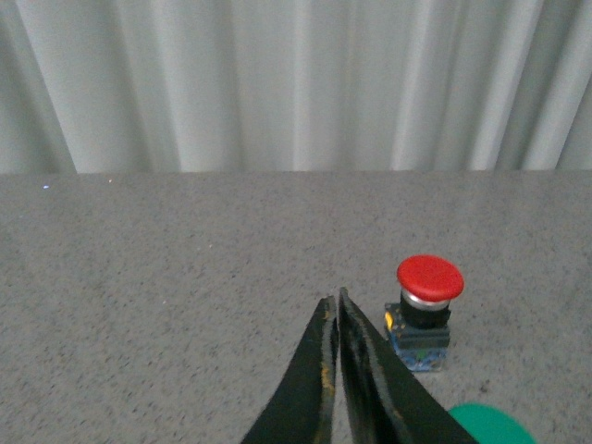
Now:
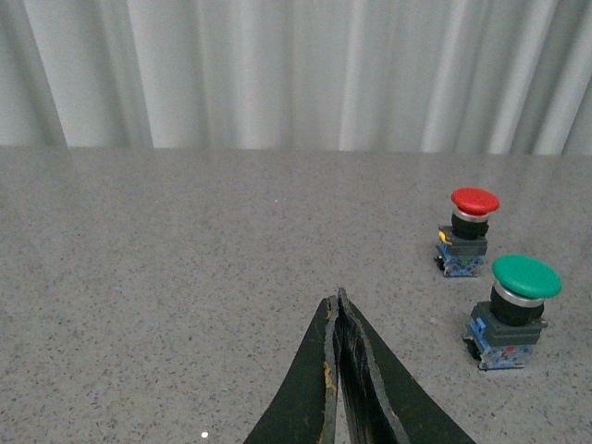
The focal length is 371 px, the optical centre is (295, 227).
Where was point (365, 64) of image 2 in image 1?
[319, 69]
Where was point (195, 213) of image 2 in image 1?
[96, 266]
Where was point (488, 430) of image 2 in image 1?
out of view
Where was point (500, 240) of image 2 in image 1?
[475, 301]
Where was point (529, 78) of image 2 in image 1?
[515, 82]
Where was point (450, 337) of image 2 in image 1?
out of view
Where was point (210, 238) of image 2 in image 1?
[101, 306]
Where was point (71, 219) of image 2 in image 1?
out of view
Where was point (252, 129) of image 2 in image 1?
[192, 147]
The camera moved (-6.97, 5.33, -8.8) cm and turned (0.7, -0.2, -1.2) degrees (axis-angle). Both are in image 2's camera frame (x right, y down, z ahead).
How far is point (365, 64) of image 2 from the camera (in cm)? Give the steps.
In image 1: (319, 69)
Lens distortion: small
Corrected for the turn = (319, 69) rotated by (-0.7, 0.2, 1.2) degrees = (323, 75)
Disparity in x = 323 - 365 = -42 px
Pixels from centre = 323 - 295 = 28 px
Depth = (focal length · move right - pixels from centre · move ahead) / disparity = (371 · (-6.97) - 28 · (-8.8)) / (-42) = (-2585.87 - (-246.4)) / (-42) = -2339.47 / (-42) = 55.7 cm
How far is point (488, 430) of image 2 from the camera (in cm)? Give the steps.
In image 1: out of view, so can't triangulate
Estimated depth ≈ 21.1 cm
